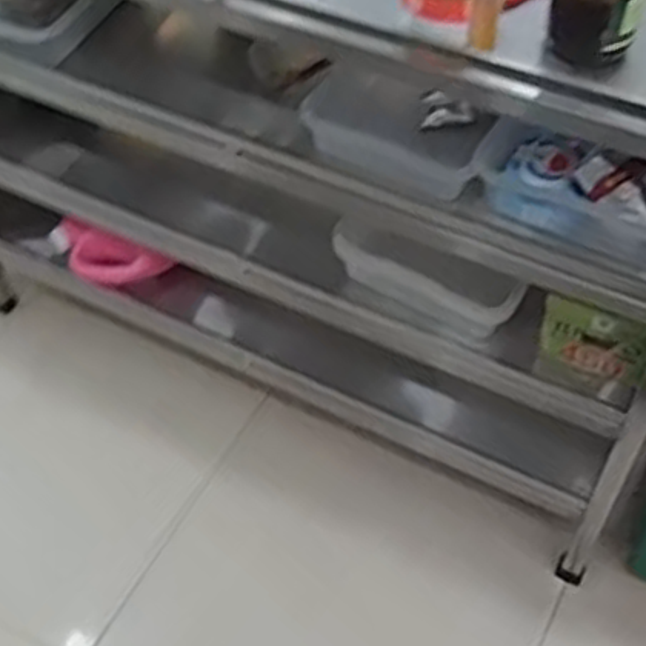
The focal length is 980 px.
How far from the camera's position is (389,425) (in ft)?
5.048

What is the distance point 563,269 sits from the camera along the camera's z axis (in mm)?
1143

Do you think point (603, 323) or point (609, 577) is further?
point (609, 577)

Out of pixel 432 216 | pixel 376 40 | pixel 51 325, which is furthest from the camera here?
pixel 51 325

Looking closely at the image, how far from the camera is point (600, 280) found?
1129 mm

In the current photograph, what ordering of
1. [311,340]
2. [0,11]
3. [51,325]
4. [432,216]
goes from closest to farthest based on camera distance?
[432,216]
[0,11]
[311,340]
[51,325]

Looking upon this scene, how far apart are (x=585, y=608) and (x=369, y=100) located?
85.6 cm

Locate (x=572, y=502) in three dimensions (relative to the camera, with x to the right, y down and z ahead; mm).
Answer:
(365, 260, 1468)

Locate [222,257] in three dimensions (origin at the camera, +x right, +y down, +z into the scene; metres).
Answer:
(-0.148, -0.097, 1.436)

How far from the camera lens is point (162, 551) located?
161.0 centimetres

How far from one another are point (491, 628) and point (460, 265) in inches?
23.82

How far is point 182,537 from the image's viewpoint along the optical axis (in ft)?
5.280

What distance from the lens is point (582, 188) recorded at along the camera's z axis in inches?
45.35

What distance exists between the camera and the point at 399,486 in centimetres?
167.3

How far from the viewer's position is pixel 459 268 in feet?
4.046

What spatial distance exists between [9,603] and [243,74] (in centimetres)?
90.6

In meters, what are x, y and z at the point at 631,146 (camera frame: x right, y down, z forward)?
(0.306, -0.176, 0.977)

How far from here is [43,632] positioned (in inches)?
60.95

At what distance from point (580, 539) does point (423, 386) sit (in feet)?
1.114

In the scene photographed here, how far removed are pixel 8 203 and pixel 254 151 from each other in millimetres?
611

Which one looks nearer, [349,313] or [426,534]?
[349,313]

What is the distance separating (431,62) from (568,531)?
0.895 m
